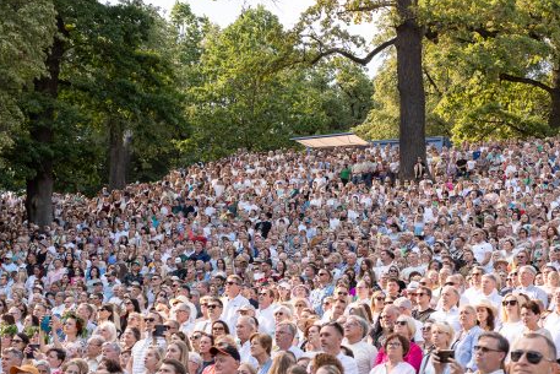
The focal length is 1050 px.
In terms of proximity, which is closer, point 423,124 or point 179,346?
point 179,346

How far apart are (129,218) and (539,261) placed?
1401cm

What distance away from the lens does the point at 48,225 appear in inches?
1150

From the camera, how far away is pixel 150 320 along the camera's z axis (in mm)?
12840

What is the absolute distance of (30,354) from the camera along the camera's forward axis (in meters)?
11.1

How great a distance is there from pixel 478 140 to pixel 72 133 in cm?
1698

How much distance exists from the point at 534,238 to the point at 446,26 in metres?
12.4

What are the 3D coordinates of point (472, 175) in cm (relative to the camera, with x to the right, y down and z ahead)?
(494, -29, 2660)

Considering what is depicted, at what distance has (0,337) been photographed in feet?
41.0

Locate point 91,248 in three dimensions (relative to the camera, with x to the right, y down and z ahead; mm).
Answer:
(-4463, 1464, 25198)

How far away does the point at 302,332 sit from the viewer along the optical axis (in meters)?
11.4

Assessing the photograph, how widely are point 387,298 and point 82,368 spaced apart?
4.04 metres

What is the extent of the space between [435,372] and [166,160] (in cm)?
4732

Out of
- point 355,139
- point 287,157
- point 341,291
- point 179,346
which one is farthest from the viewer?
point 355,139

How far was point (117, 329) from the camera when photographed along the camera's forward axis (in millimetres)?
12692

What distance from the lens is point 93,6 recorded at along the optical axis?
1170 inches

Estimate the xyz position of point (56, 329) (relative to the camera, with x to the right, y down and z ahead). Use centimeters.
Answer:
(-308, 198, 1470)

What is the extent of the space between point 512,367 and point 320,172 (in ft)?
79.1

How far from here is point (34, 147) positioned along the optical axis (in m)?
28.9

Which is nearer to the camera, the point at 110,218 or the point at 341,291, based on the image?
the point at 341,291

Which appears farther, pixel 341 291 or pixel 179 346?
pixel 341 291

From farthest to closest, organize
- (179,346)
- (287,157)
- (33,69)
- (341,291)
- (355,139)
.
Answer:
1. (355,139)
2. (287,157)
3. (33,69)
4. (341,291)
5. (179,346)

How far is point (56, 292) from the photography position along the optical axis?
1906cm
